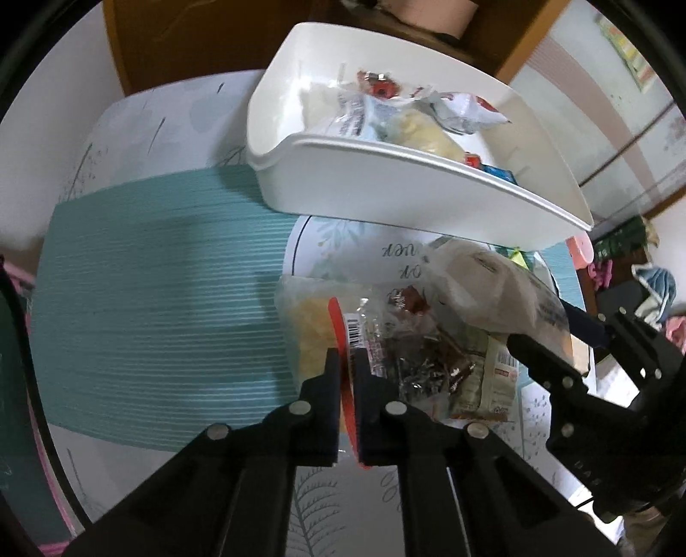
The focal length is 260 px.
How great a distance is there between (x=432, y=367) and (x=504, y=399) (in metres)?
0.081

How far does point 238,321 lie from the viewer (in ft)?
0.535

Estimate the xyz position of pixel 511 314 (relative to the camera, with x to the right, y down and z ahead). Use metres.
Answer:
(0.088, 0.013, 0.116)

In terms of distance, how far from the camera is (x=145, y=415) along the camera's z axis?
0.420 ft

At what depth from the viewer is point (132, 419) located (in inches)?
4.88

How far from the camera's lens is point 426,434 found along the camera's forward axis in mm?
64

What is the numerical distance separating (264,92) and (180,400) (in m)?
0.207

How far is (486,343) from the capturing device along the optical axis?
17.6cm

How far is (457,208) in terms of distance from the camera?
0.169 metres

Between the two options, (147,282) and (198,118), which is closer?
(147,282)

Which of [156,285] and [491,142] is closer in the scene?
[156,285]

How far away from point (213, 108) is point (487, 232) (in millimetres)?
309

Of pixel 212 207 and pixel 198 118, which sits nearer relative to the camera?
pixel 212 207

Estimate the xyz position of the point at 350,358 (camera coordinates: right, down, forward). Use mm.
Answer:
(4, 30, 114)

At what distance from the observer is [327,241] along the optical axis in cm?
19.3

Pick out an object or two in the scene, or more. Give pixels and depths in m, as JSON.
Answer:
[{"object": "desk", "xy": [150, 300], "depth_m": 0.153}, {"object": "red-edged snack bag", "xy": [338, 323], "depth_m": 0.127}]

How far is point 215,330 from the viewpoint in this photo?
158 millimetres

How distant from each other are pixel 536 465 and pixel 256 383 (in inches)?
11.11
